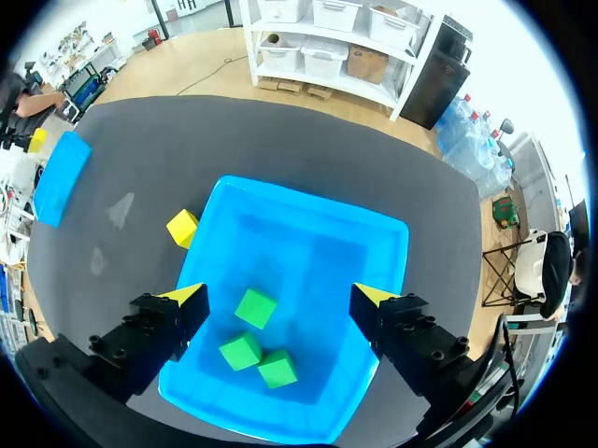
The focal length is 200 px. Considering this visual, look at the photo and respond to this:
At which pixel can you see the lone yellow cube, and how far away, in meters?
(181, 228), 0.193 meters

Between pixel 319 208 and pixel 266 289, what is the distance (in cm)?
10.5

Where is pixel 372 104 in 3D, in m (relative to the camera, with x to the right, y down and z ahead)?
(0.639, -0.860, 1.212)

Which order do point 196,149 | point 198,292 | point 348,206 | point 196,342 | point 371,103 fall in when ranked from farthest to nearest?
point 371,103, point 196,149, point 196,342, point 348,206, point 198,292

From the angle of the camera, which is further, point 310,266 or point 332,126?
point 332,126

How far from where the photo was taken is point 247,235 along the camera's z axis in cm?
21.4

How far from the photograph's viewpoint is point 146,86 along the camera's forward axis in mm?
1481

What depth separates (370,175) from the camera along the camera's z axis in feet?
0.791

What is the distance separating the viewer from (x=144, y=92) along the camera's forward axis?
1436 millimetres

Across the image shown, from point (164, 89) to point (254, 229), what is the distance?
2152 millimetres

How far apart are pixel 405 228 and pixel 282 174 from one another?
15.8 cm

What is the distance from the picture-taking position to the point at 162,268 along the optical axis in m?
0.208

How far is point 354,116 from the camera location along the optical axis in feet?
3.859

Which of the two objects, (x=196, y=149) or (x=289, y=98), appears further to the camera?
(x=289, y=98)

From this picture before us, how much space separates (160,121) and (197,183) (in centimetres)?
19.3

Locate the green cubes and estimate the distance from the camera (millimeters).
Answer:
[256, 308], 160 millimeters

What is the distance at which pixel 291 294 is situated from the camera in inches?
7.66

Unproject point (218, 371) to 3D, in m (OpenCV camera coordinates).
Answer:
(-0.080, 0.178, 0.167)

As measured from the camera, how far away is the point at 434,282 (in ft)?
0.639
